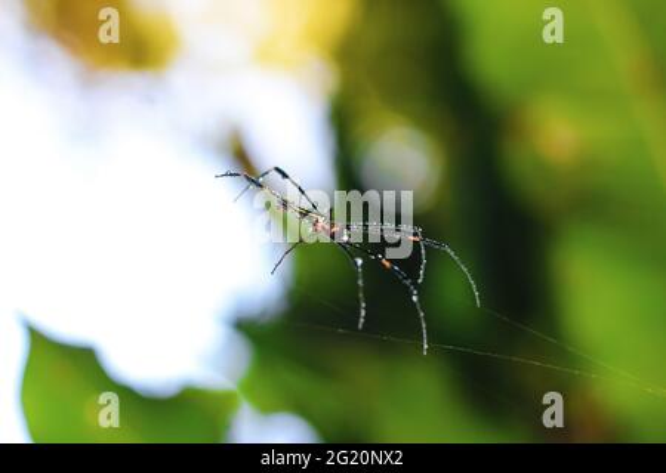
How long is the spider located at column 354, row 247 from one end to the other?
6.0 cm.
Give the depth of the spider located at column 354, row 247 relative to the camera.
22.8 cm.
